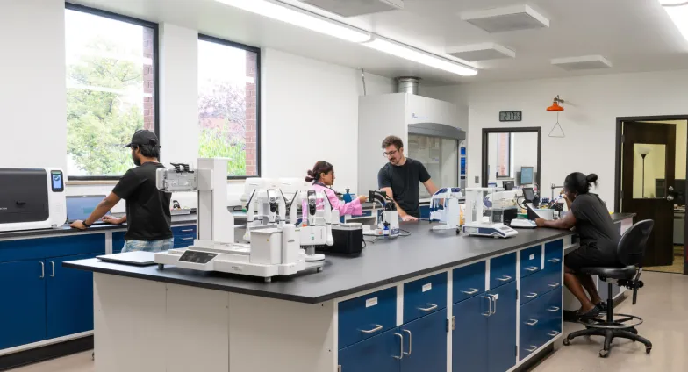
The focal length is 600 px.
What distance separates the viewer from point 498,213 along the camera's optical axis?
439 cm

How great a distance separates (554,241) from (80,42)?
4045 mm

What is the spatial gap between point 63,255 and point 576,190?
3763 mm

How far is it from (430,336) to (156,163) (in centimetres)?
193

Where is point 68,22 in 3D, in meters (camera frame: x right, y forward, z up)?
(-2.21, 4.80, 1.31)

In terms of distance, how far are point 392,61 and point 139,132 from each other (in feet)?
13.8

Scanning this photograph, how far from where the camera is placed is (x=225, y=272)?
8.19 feet

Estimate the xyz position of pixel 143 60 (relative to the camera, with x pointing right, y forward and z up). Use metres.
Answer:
(-1.80, 5.39, 1.12)

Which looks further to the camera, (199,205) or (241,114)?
(241,114)

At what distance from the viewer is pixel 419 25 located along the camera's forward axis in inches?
214

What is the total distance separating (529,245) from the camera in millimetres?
3854

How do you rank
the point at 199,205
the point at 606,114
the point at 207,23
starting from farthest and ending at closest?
the point at 606,114
the point at 207,23
the point at 199,205

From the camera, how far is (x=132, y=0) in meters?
4.69

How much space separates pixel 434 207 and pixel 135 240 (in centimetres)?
229

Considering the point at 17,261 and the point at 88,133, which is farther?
the point at 88,133

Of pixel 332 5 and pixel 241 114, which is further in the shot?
pixel 241 114

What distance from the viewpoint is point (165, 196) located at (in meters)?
3.71

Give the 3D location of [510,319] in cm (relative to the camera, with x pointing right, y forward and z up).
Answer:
(102, 368, -82)

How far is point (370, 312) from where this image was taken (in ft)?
8.04

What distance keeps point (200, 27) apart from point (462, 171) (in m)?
4.89

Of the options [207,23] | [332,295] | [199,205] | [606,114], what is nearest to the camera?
[332,295]

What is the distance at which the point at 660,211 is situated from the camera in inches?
332

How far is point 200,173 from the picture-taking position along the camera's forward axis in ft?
8.84
